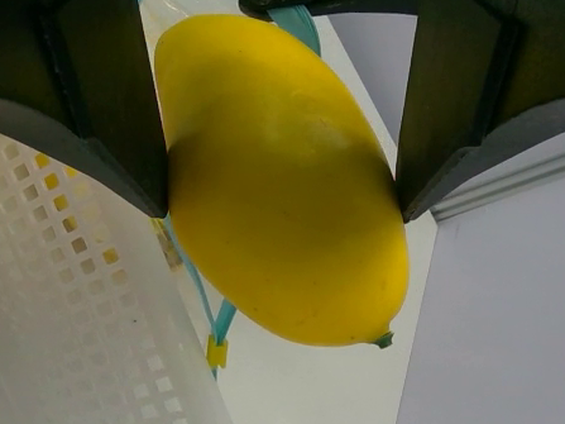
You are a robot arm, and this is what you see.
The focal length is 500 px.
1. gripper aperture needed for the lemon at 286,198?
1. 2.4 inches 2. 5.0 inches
1
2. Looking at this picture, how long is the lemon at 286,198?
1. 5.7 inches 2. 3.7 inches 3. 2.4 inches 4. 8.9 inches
2
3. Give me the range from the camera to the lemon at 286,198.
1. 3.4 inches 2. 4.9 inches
2
